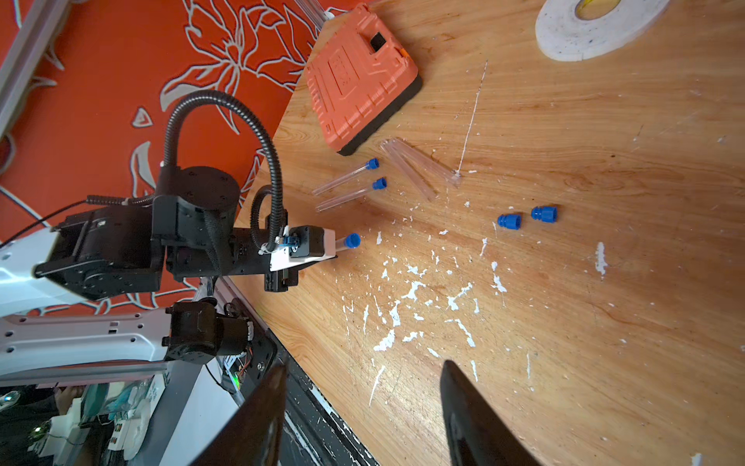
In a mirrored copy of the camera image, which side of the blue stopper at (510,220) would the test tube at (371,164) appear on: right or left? right
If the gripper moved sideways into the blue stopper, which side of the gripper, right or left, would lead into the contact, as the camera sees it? right
